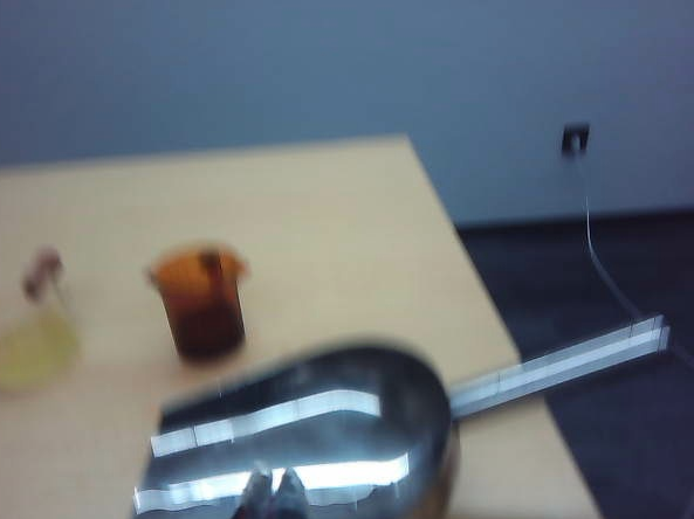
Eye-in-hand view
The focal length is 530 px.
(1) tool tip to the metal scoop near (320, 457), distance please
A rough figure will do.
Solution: 19 centimetres.
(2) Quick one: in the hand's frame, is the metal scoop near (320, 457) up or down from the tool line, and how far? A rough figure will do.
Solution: Down: 14 centimetres.
